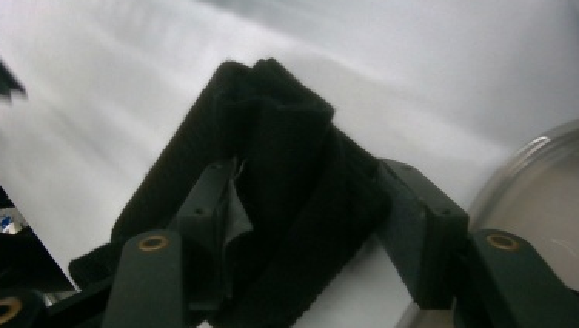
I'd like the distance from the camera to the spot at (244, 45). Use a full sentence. The camera's distance to the spot at (244, 45) comes out to 14.2 cm.
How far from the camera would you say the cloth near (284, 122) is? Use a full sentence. The image puts the cloth near (284, 122) at a depth of 8.0 cm.
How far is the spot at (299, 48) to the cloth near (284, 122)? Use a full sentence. distance from the spot at (299, 48) to the cloth near (284, 122) is roughly 6.1 cm
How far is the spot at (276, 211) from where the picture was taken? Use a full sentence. Relative to the camera, the spot at (276, 211) sits at a depth of 8.5 cm.
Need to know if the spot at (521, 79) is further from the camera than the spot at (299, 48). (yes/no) No
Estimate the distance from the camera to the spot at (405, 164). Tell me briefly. The spot at (405, 164) is at a depth of 10.8 cm.
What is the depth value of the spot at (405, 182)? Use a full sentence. From the lens, the spot at (405, 182) is about 7.8 cm away.
